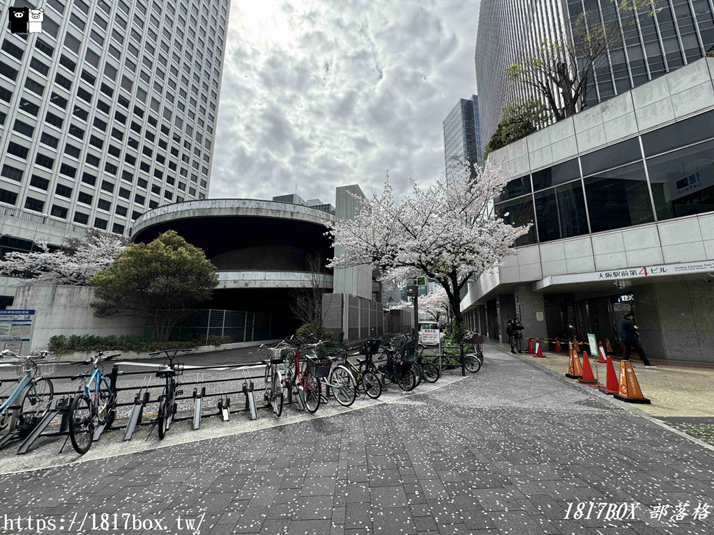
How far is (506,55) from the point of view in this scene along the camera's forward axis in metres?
47.9

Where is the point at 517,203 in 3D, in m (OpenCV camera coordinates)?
(9.14, -3.68, 16.55)

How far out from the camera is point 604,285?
1372cm

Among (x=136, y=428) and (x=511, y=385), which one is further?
(x=511, y=385)

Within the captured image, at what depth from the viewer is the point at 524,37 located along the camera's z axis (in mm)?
42562

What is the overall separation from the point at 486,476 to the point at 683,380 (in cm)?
933

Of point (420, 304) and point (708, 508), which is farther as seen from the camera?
point (420, 304)

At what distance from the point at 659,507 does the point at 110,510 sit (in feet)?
17.7

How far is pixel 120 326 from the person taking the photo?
56.9ft

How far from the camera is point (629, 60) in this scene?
3416 centimetres

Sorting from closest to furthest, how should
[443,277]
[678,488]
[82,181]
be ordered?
[678,488], [443,277], [82,181]

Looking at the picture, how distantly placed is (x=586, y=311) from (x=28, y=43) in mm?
64264

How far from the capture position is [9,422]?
5312 mm

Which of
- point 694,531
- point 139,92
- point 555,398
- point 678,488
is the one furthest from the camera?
point 139,92

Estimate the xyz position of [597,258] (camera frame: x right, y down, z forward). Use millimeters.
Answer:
(11058, -432, 13297)

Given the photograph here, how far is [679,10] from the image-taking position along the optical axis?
32.9 meters

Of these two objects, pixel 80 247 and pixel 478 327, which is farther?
pixel 478 327

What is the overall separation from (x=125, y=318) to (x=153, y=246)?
17.0 feet

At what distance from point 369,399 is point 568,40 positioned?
1087 inches

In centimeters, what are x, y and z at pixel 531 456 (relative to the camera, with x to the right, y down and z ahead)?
(234, 253, 388)

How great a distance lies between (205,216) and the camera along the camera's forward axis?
23.6m

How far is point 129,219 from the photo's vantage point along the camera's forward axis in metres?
45.2

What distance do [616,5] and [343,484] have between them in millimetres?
54225
